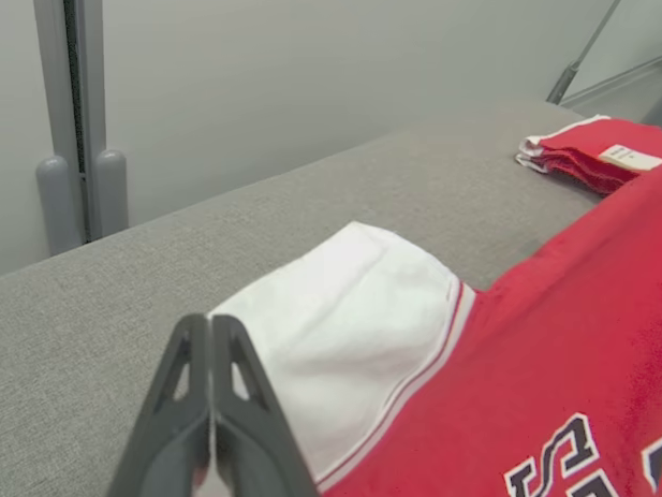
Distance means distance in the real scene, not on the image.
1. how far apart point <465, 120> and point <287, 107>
224 mm
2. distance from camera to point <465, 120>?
597 mm
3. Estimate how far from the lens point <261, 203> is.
401 mm
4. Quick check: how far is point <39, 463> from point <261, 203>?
244 mm
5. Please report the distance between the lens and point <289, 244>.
369 mm
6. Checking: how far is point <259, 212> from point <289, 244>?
41 mm
